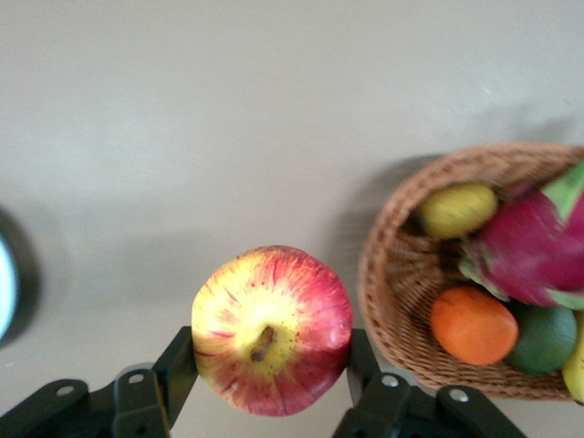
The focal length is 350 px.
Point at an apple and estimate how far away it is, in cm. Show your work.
Location: (272, 314)
Endpoints: (271, 245), (271, 415)
Size in pixels = 415 - 245 = 170 px
Real size: about 6.6 cm
Depth = focal length * real size / size in pixels = 350 * 6.6 / 170 = 13.6 cm
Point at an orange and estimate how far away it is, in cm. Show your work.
Location: (473, 326)
Endpoints: (447, 351), (498, 300)
Size in pixels = sqrt((498 - 447)^2 + (351 - 300)^2) = 72 px
Real size: about 6.7 cm
Depth = focal length * real size / size in pixels = 350 * 6.7 / 72 = 32.6 cm
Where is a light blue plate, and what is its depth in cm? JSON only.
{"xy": [9, 271], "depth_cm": 36.0}
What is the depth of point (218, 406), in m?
0.416
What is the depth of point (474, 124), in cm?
35.9
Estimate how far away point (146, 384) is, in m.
0.108
